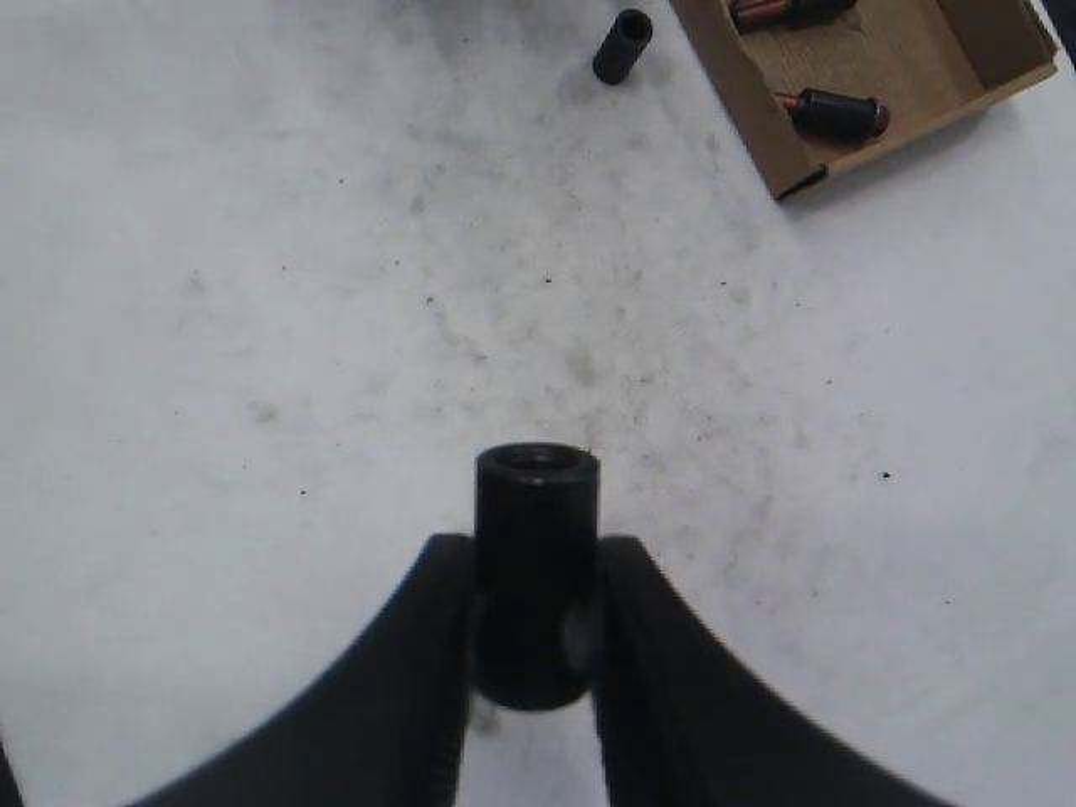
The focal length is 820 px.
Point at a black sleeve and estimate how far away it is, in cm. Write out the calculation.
Pixel: (535, 538)
Edges: (537, 443), (537, 710)
Size in the image = 710 - 443 = 267 px
Real size ≈ 3.6 cm
Distance = focal length × real size / size in the image = 820 × 3.6 / 267 = 11.1 cm
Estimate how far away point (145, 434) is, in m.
0.318
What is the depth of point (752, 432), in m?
0.378
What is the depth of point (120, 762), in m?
0.297
